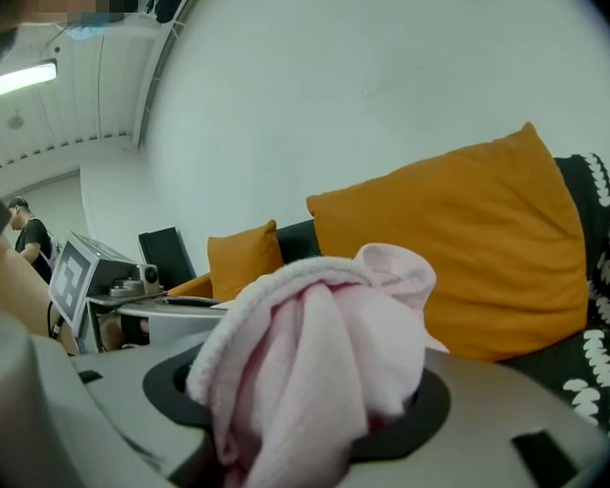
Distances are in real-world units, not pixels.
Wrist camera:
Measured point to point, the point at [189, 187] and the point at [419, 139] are 136.1 cm apart.
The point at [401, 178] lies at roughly 23.2 cm from the camera.
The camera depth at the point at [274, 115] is 53.6 cm.
